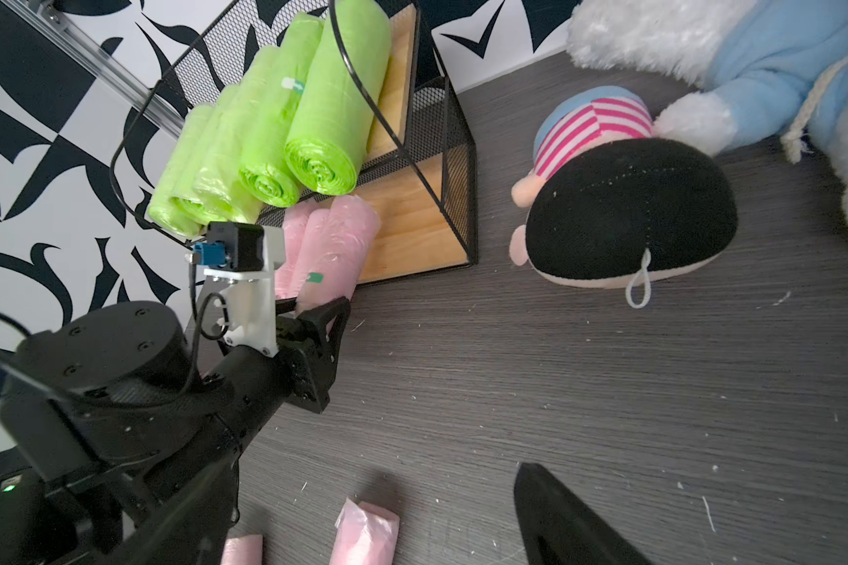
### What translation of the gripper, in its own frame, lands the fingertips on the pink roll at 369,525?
Left 0.9 centimeters, down 17.9 centimeters, forward 9.0 centimeters

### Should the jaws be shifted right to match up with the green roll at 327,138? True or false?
False

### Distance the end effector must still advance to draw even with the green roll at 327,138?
15.1 centimeters

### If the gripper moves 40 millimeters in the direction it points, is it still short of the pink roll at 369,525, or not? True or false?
True

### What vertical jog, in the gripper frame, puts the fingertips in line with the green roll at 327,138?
Up 7.8 centimeters

